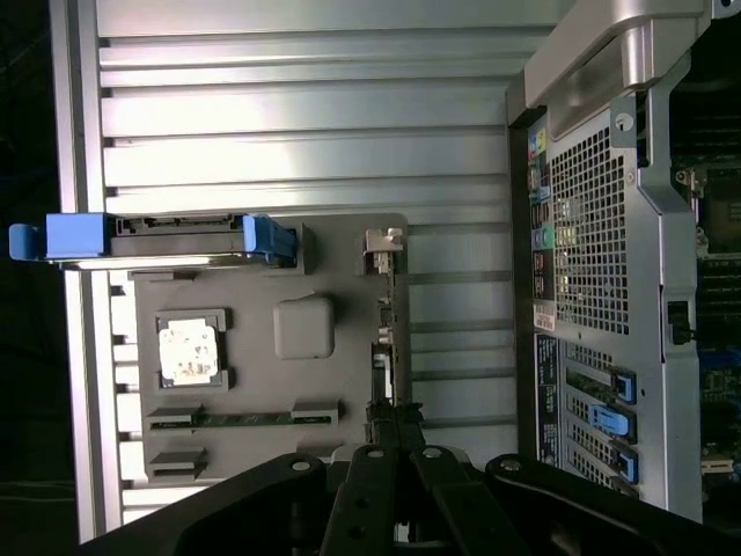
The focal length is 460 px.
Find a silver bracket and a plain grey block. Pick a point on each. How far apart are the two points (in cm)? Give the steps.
Silver bracket: at (382, 246), depth ~ 24.7 cm
Plain grey block: at (302, 326), depth ~ 22.5 cm
Offset across the image ~ 5.7 cm
Depth offset = 24.7 - 22.5 = 2.2 cm
Total distance = sqrt(offset across the image**2 + depth offset**2) = sqrt(5.7**2 + 2.2**2) = 6.1 cm
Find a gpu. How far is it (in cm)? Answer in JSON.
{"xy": [384, 335], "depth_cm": 29.7}
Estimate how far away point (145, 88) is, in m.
0.365
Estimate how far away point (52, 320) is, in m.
1.198
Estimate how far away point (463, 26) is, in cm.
36.6
